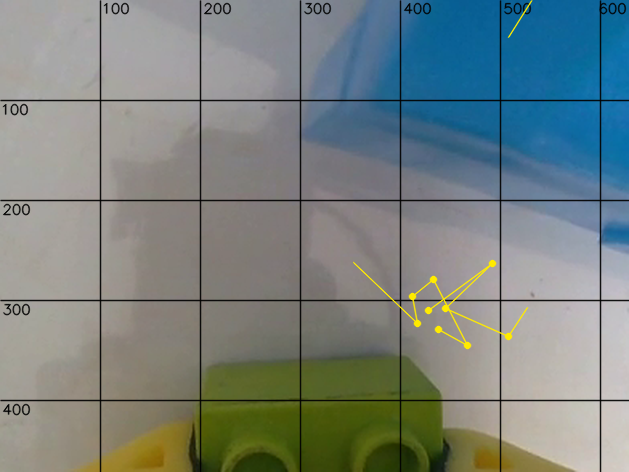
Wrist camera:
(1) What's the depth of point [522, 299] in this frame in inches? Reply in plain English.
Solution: 4.1in from the camera.
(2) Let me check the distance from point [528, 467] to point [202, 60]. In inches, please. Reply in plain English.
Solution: ~2.8in
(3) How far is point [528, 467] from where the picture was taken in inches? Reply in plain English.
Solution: About 3.0in.
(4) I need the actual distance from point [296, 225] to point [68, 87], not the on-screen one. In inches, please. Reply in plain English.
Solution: Straight line: 1.5in.
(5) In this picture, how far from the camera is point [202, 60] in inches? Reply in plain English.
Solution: Around 3.7in.
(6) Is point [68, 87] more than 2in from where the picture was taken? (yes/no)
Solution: yes
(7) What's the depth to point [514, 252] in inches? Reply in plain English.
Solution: Close to 4.1in.
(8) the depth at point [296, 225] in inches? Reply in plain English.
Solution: That's 3.8in.
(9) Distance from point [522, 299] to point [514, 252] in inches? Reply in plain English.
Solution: Estimated: 0.3in.
